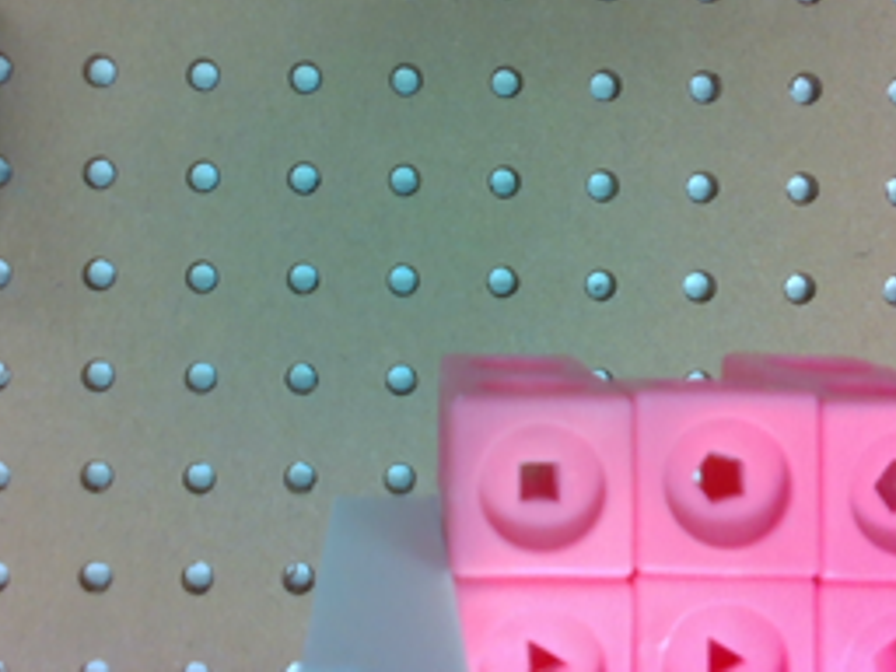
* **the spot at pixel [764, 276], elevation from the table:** 0.0 cm
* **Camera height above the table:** 26.5 cm
